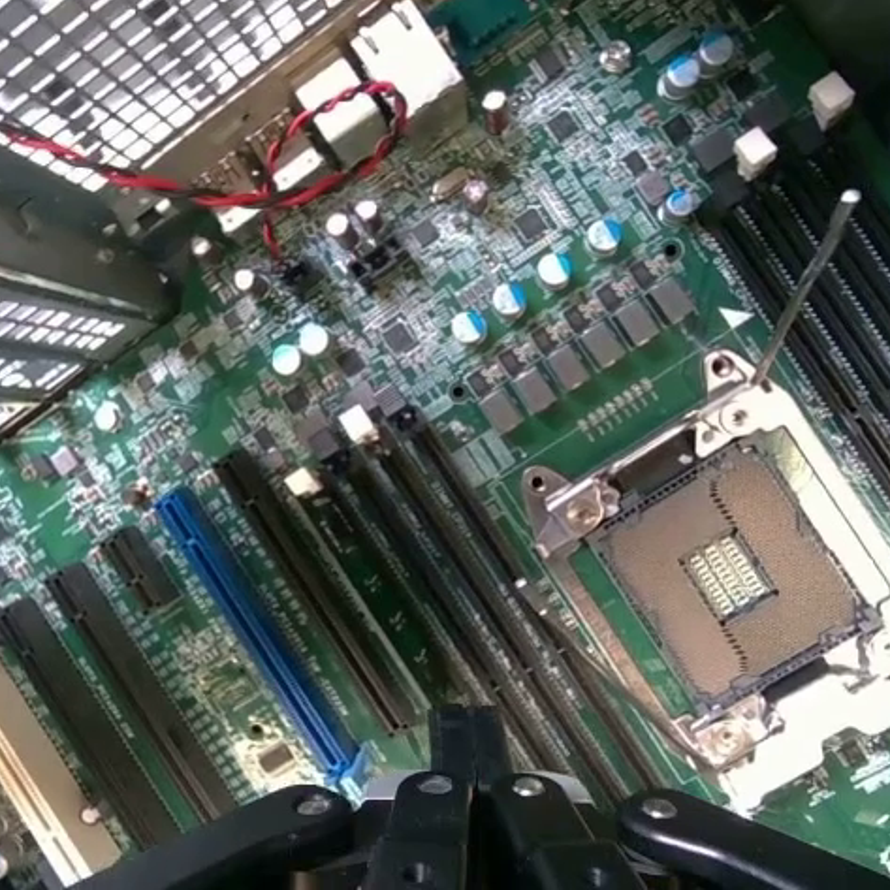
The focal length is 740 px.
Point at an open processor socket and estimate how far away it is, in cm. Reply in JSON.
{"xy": [736, 582], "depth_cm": 19.6}
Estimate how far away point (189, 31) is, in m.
0.14
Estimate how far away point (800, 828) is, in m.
0.20
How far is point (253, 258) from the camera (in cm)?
20.8
